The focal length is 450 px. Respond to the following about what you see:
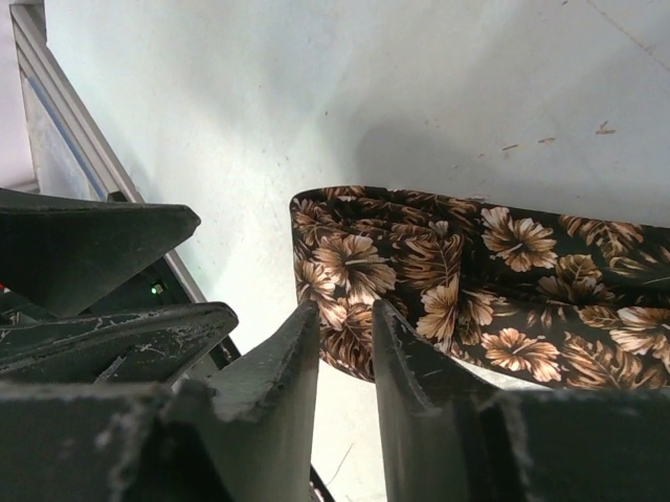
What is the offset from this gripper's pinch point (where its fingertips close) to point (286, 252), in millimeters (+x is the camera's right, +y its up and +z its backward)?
(-29, 17, -96)

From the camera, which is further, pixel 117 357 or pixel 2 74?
pixel 2 74

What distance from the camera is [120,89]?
1.055 ft

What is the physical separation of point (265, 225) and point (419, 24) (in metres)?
0.139

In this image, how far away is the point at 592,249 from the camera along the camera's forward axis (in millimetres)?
122

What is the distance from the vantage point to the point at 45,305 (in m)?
0.203

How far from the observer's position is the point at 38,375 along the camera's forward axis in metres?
0.132

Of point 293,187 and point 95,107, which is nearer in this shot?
point 293,187

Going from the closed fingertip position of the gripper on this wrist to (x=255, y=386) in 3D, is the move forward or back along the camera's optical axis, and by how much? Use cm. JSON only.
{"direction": "back", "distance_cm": 7.2}

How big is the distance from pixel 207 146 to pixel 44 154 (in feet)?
1.245

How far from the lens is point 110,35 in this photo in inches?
11.88

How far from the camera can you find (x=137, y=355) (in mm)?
150

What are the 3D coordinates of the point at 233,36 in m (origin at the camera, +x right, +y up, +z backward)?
(-0.047, 0.100, -0.209)

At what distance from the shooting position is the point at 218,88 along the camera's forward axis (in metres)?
0.235

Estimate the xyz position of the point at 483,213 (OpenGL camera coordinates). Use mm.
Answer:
(48, 12, -144)

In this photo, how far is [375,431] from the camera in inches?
9.81

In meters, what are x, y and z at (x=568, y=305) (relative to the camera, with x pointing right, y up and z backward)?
(0.069, -0.016, -0.130)

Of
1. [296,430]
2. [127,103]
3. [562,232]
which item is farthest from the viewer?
[127,103]

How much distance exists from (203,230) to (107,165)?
0.513 ft

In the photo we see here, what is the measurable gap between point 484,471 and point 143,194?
370 millimetres

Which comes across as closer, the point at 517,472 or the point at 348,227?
the point at 517,472

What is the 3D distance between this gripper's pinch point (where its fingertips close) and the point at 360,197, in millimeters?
45

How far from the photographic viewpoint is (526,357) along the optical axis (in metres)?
0.147

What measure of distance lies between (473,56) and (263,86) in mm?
107

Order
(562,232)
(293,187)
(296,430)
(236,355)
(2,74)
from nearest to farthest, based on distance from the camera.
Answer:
(296,430), (562,232), (293,187), (236,355), (2,74)

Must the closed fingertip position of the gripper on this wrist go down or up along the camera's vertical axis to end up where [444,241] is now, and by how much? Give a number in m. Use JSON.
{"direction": "up", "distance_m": 0.021}

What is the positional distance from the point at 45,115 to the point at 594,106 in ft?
1.691
